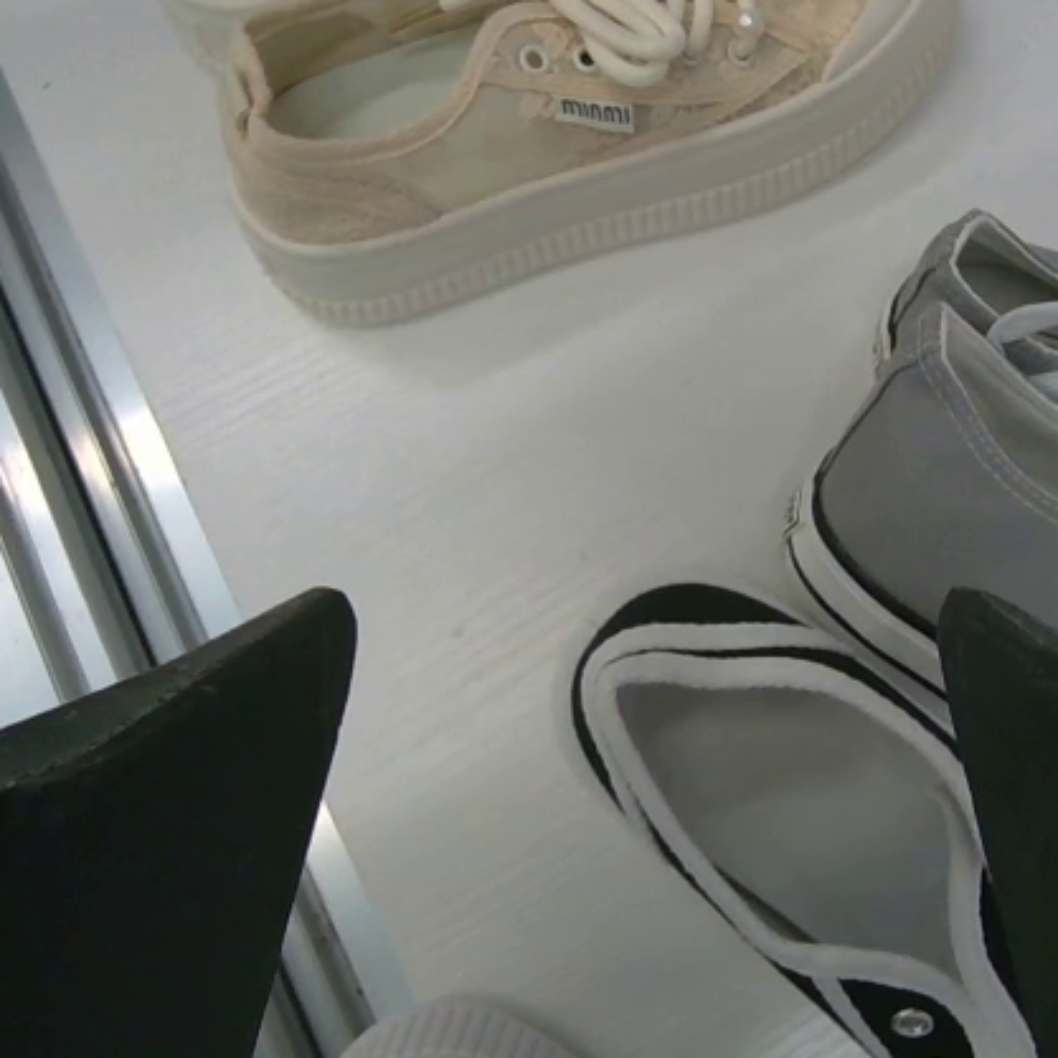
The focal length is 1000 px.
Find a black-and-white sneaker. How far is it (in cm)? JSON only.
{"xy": [787, 782], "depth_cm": 28.7}
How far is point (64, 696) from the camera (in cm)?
30.6
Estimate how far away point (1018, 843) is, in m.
0.12
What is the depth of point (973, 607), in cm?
13.9
